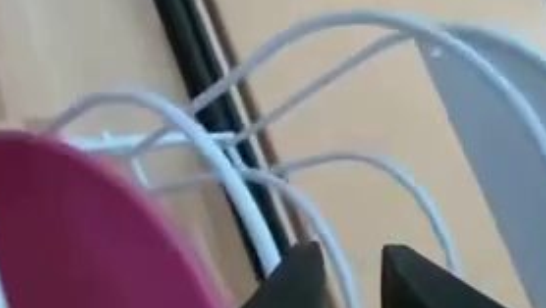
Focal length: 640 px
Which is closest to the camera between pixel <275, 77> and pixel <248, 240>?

Pixel <248, 240>

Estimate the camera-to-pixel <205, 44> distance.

About 445 mm

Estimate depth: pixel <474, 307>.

About 78 mm

